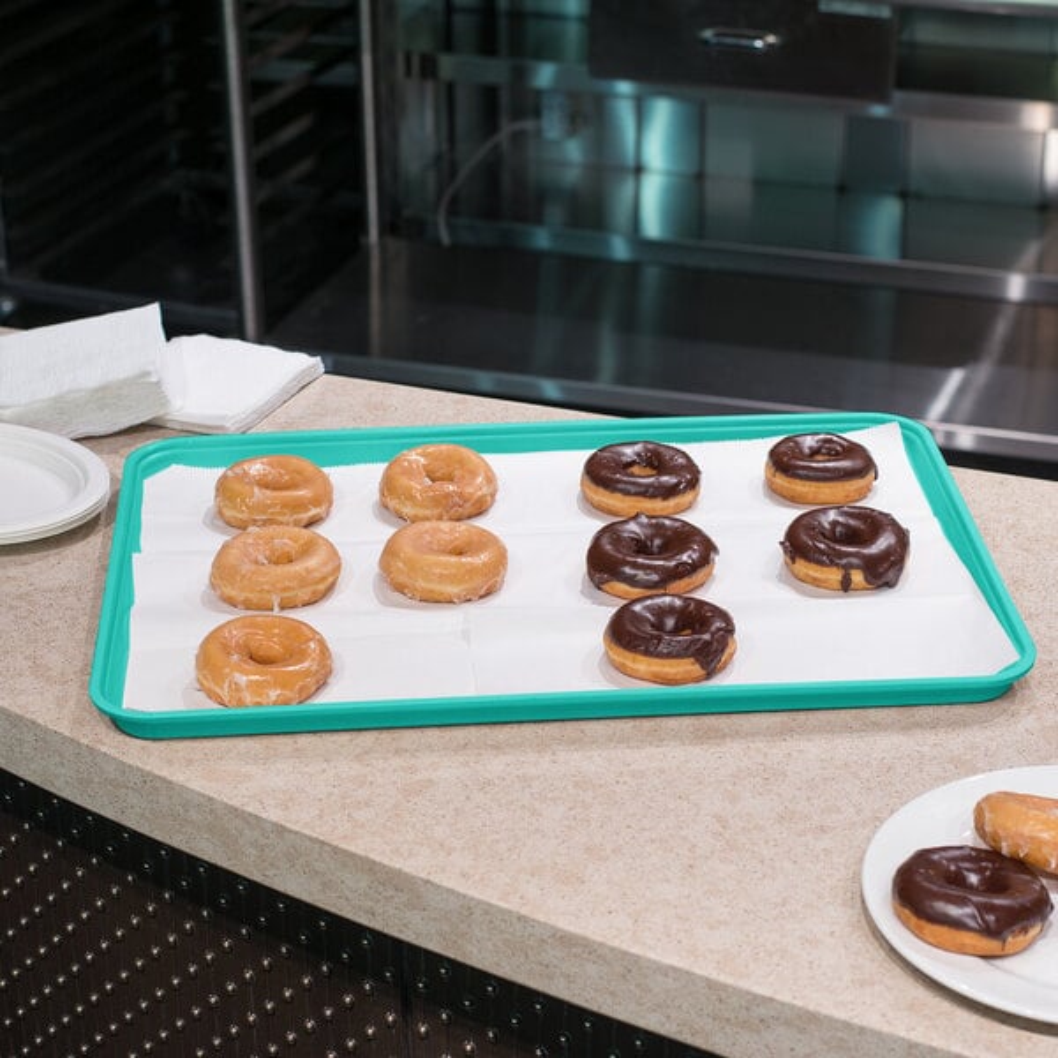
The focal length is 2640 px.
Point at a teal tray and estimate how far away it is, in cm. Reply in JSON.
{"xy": [535, 702], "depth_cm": 176.5}
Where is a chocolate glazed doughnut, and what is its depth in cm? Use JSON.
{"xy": [970, 900], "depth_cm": 155.6}
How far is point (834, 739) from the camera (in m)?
1.758
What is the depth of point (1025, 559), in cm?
197.8
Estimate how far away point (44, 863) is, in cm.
192.1
